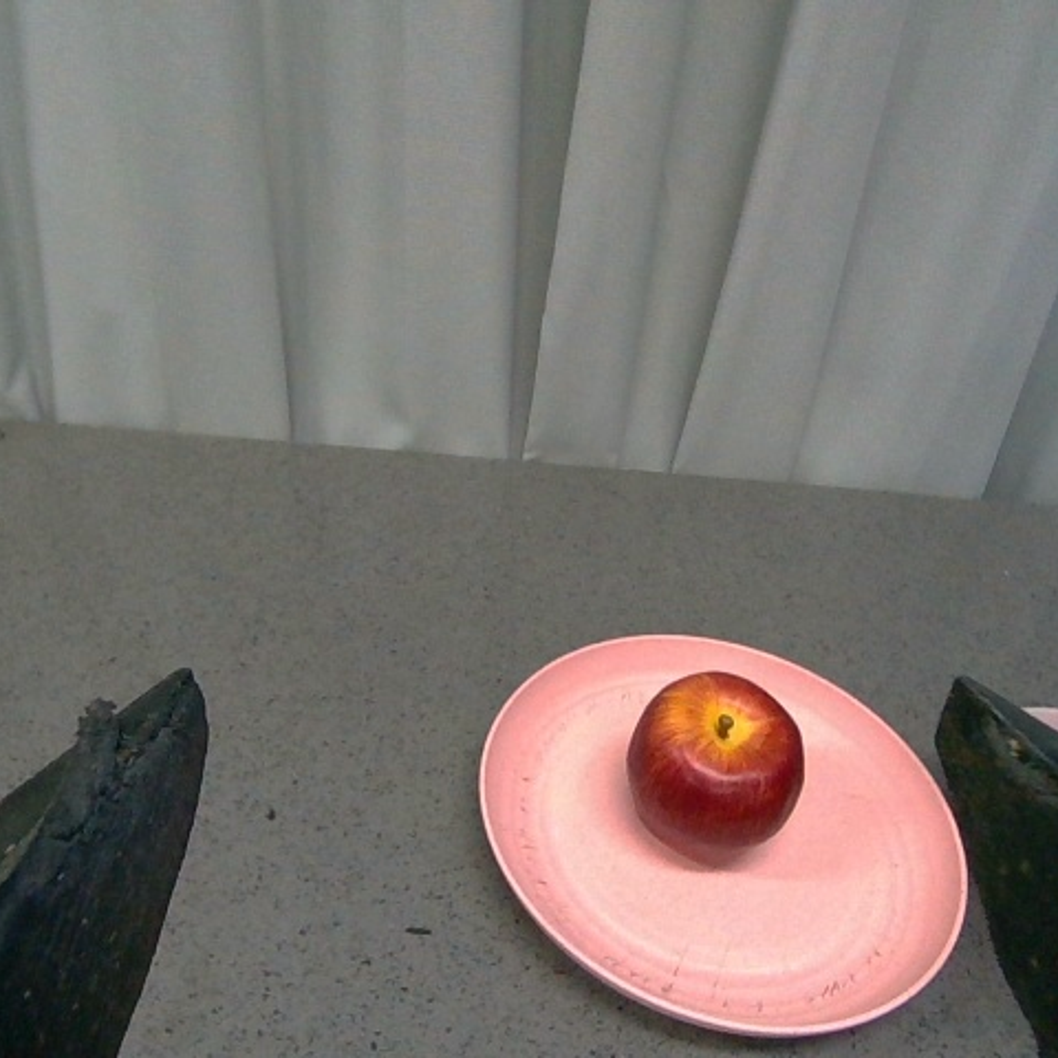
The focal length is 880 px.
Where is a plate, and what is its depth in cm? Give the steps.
Location: (810, 937)
Edges: (494, 721), (950, 949)
Size in pixels = √((950 − 494)² + (949 − 721)²) = 510 px
Physical size ≈ 22.2 cm
Depth = focal length × physical size ÷ size in pixels = 880 × 22.2 ÷ 510 = 38.3 cm
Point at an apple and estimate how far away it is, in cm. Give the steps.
Location: (717, 748)
Edges: (674, 847), (755, 686)
Size in pixels = √((755 − 674)² + (847 − 686)²) = 180 px
Physical size ≈ 8.2 cm
Depth = focal length × physical size ÷ size in pixels = 880 × 8.2 ÷ 180 = 40.1 cm
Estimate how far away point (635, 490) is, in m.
0.72
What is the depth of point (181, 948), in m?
0.37
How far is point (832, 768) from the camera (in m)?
0.46
